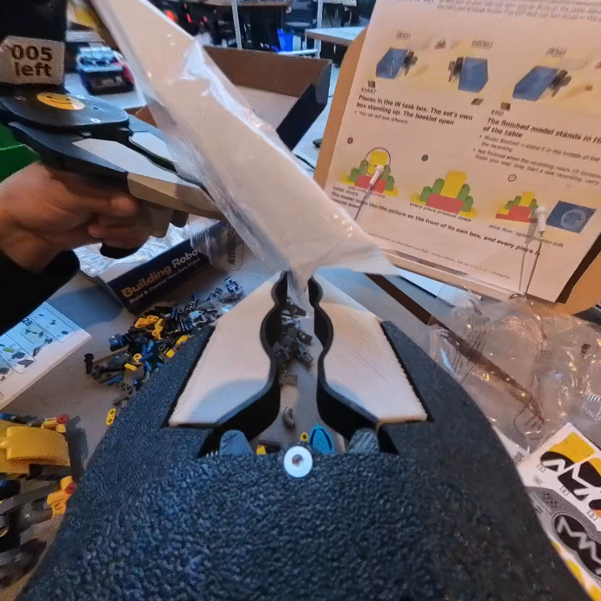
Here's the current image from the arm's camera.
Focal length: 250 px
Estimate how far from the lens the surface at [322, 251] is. 10.5 cm.
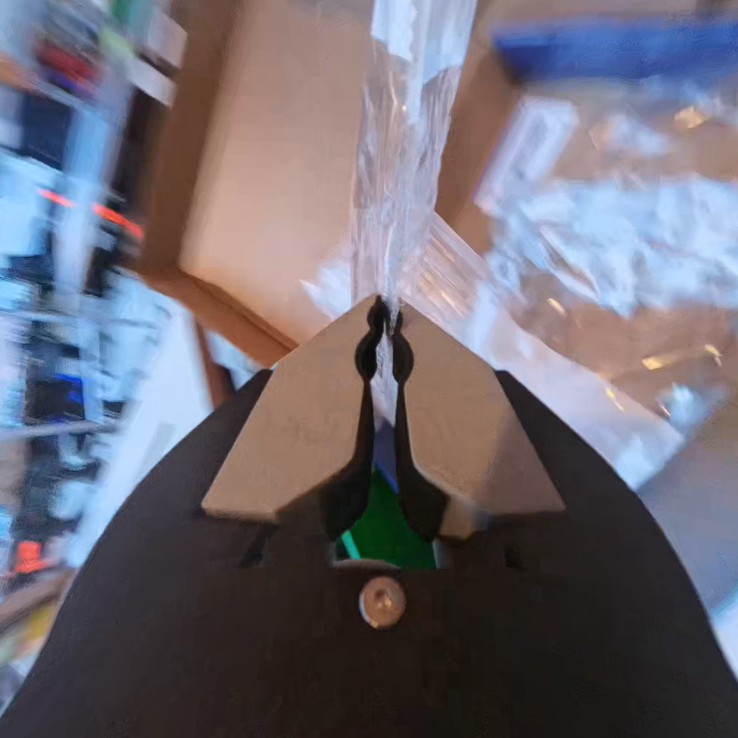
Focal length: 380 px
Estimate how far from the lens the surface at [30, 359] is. 285.6 cm.
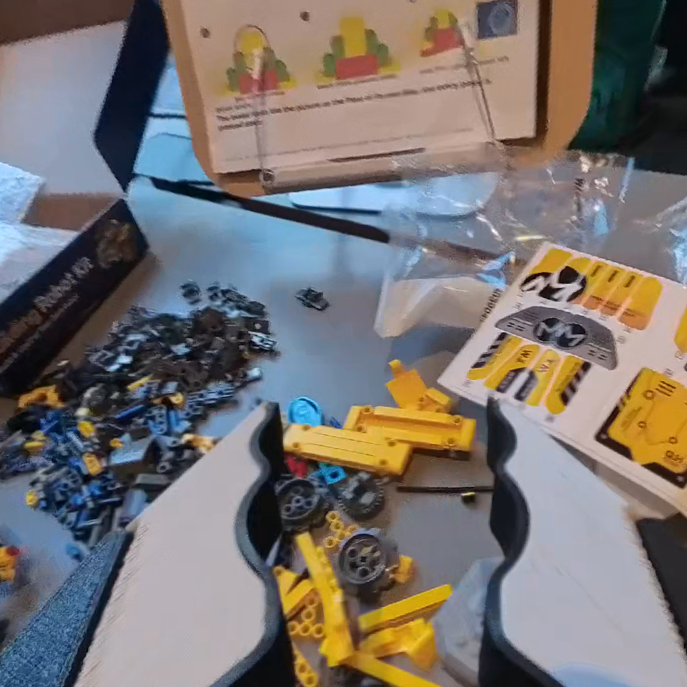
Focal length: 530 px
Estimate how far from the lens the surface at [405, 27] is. 47.6 cm.
